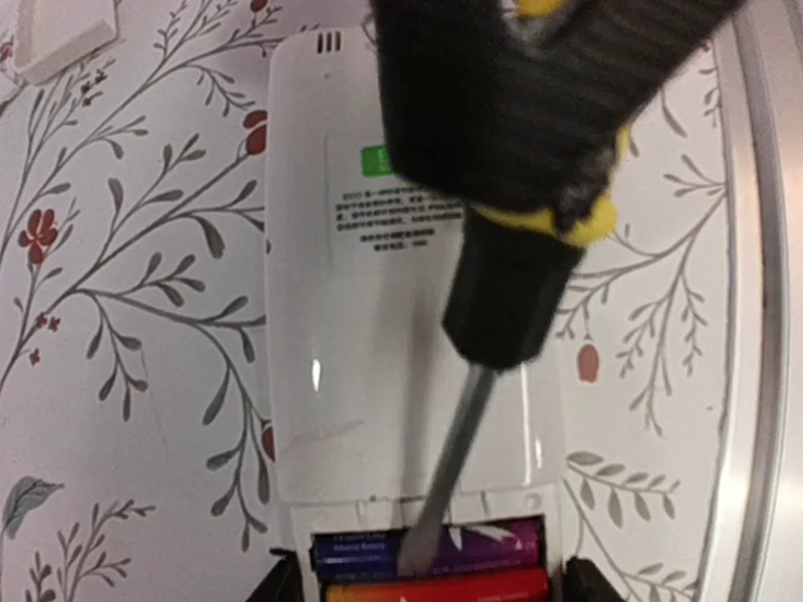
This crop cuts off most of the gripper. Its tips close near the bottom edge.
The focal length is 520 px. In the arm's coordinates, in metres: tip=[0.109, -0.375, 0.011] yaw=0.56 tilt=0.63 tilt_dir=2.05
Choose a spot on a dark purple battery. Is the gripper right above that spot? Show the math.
Dark purple battery: at (501, 545)
Spot straight below the gripper: (434, 584)
Gap right in the image ~ 0.012 m
Gap up in the image ~ 0.010 m
Image right, in the arm's axes = (cos(yaw), sin(yaw)) = (cos(0.56), sin(0.56)) = (0.847, 0.531)
Image up, in the arm's axes = (-sin(yaw), cos(yaw)) = (-0.531, 0.847)
Move = gap right * image right + gap up * image up = 0.012 * (0.847, 0.531) + 0.010 * (-0.531, 0.847) = (0.005, 0.015) m
Target = tip + move = (0.109, -0.375) + (0.005, 0.015) = (0.114, -0.360) m
Length of the move = sqrt(0.005**2 + 0.015**2) = 0.016 m
Lined up (within 0.02 m)? 0.016 < 0.02, so yes
